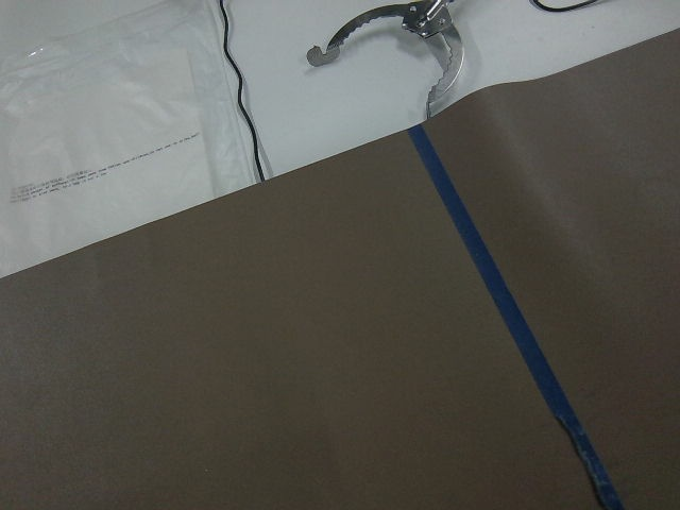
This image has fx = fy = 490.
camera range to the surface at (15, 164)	53.6 centimetres
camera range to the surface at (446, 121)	33.3 centimetres
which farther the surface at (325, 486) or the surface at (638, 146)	the surface at (638, 146)
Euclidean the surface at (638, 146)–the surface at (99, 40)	59.4 centimetres
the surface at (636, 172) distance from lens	29.7 centimetres
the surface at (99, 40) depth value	60.0 centimetres
